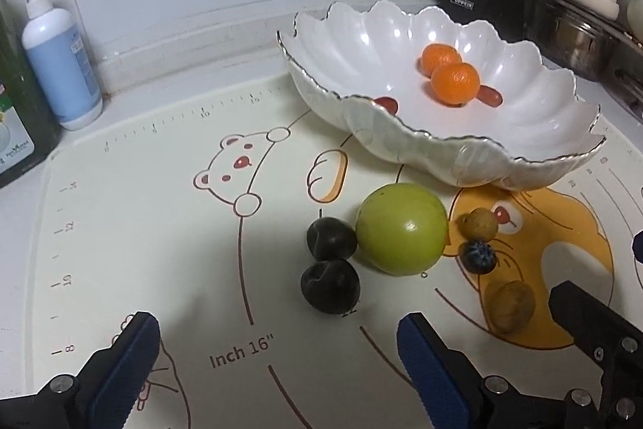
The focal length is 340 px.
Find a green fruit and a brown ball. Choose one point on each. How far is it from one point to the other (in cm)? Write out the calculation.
Green fruit: pixel (400, 220), depth ≈ 14.9 cm
Brown ball: pixel (512, 301), depth ≈ 13.6 cm
Difference across the image ≈ 7.4 cm
Depth difference = 14.9 - 13.6 = 1.3 cm
Total distance = √(difference across the image² + depth difference²) = √(7.4² + 1.3²) = 7.5 cm
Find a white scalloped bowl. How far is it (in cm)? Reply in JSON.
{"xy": [349, 57], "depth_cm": 30.6}
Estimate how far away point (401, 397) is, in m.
0.136
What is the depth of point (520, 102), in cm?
26.1
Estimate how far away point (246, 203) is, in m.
0.220
